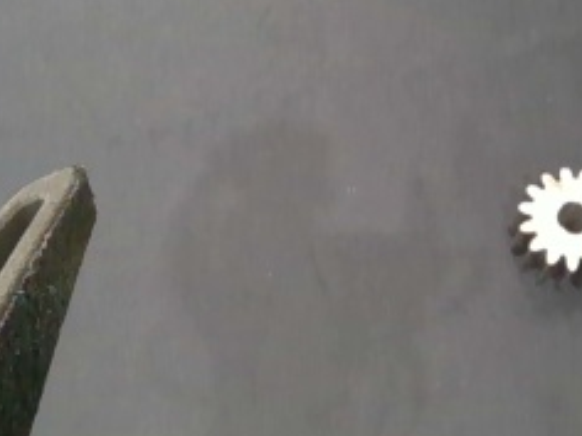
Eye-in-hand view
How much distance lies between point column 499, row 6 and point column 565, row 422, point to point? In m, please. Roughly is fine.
The actual distance between point column 499, row 6 and point column 565, row 422 is close to 0.23 m.
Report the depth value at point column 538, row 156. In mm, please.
Along the camera's viewing axis, point column 538, row 156 is 406 mm out.
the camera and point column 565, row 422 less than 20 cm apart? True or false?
False
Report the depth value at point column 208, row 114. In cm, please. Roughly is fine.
From where the picture was taken, point column 208, row 114 is about 43 cm away.
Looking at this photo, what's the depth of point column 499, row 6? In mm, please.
In this image, the depth of point column 499, row 6 is roughly 438 mm.
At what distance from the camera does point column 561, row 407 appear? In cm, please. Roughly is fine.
Along the camera's viewing axis, point column 561, row 407 is 36 cm out.
